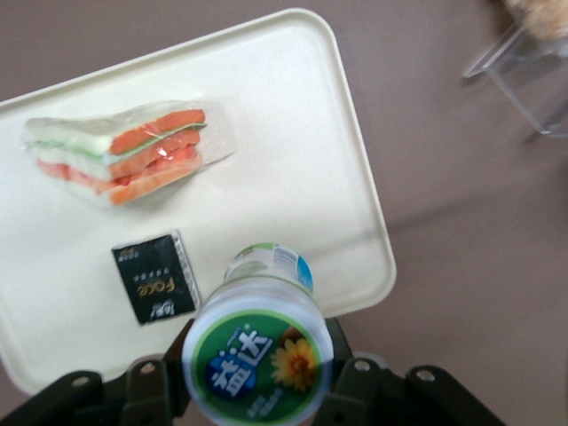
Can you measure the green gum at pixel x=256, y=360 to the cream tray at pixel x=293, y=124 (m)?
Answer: ~0.223m
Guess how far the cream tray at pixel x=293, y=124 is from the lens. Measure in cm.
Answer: ~30.2cm
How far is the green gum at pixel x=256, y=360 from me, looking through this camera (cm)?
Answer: ~12.3cm
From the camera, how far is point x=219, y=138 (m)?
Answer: ~0.304m
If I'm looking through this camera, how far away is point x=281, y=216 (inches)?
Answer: ~12.4in
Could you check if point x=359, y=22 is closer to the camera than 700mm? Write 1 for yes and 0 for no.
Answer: 1
